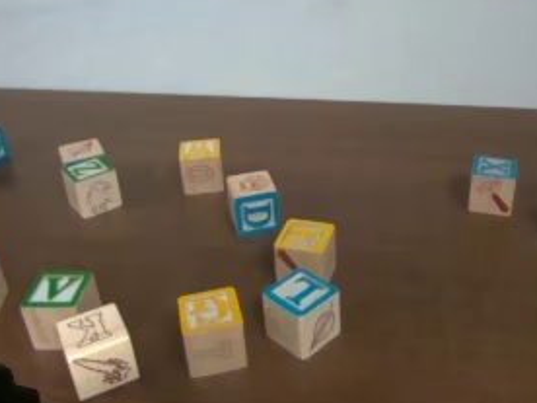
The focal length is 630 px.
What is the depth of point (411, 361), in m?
0.332
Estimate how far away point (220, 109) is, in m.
0.629
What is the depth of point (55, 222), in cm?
45.5
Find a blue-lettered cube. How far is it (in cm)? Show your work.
Pixel: (304, 298)
Opposite edges: (271, 336), (334, 287)
Apparent size = sqrt((334 - 271)^2 + (336 - 287)^2) = 80 px
Actual size ≈ 4.3 cm
Depth = focal length * actual size / apparent size = 630 * 4.3 / 80 = 33.9 cm
